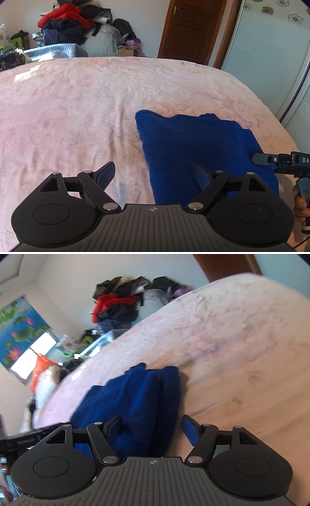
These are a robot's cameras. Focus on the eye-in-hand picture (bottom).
Need the closer of pixel 48,341 and pixel 253,286 to the camera.

pixel 253,286

what depth is pixel 77,386 at
[centimeters]

53.1

I'd like the distance from the camera to pixel 179,296. [centimeters]

158.3

How far back from the lens is pixel 177,301? [centimeters]

46.5

When you look at this photo, can you tell me which of the two, pixel 77,389 or pixel 76,281, is positioned farther away from the camera that took it?

pixel 76,281

